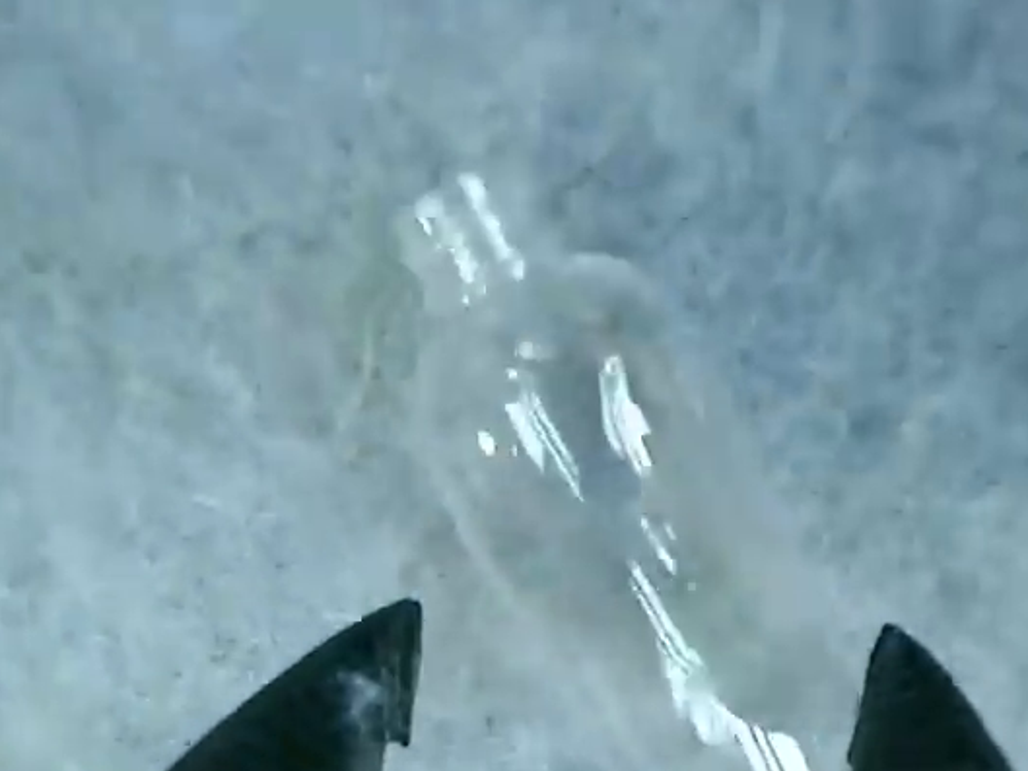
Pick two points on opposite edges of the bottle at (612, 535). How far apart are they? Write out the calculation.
Real size: about 11.0 cm
Opposite edges: (457, 176), (703, 745)
Size in pixels = sqrt((703 - 457)^2 + (745 - 176)^2) = 620 px
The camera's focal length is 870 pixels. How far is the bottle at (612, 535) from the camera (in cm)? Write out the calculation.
Depth = focal length * real size / size in pixels = 870 * 11.0 / 620 = 15.4 cm
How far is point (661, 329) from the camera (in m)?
0.137
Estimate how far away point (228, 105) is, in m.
0.131
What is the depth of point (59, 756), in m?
0.178
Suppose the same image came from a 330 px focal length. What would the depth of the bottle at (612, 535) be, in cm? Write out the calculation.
Depth = focal length * real size / size in pixels = 330 * 11.0 / 620 = 5.9 cm
